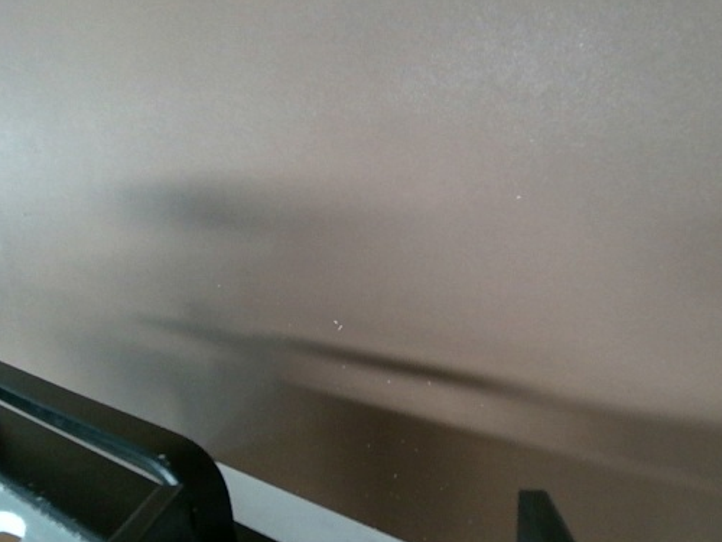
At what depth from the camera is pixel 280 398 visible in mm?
359

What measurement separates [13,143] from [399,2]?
0.396 meters

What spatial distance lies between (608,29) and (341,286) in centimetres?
17.6

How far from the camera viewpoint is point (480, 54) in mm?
238

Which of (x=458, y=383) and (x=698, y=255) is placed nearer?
(x=698, y=255)

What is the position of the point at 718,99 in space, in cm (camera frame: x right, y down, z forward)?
(12.5, -6.0, 18.9)

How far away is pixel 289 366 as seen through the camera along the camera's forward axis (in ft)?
1.139

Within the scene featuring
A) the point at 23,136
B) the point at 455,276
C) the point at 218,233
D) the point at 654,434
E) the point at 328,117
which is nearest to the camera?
the point at 654,434

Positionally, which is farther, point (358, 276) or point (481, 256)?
point (358, 276)

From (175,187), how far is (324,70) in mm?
145

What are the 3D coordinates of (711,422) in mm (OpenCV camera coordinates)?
(139, 60, 209)

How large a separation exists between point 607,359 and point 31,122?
47.2cm

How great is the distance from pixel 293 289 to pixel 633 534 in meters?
0.215

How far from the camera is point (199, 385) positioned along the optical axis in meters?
0.408

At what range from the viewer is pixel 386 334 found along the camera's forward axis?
0.297 meters

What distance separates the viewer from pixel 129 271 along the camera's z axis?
1.419 feet

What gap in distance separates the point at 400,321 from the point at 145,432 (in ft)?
0.496

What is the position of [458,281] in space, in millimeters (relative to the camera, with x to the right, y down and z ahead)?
(47, 5, 265)

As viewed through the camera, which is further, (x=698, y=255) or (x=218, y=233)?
(x=218, y=233)

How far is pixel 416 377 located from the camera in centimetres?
29.1

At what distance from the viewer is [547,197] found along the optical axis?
23.2 centimetres

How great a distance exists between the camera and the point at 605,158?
21.5 centimetres

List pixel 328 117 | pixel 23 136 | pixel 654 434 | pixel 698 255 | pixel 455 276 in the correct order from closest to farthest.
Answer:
pixel 698 255 → pixel 654 434 → pixel 455 276 → pixel 328 117 → pixel 23 136
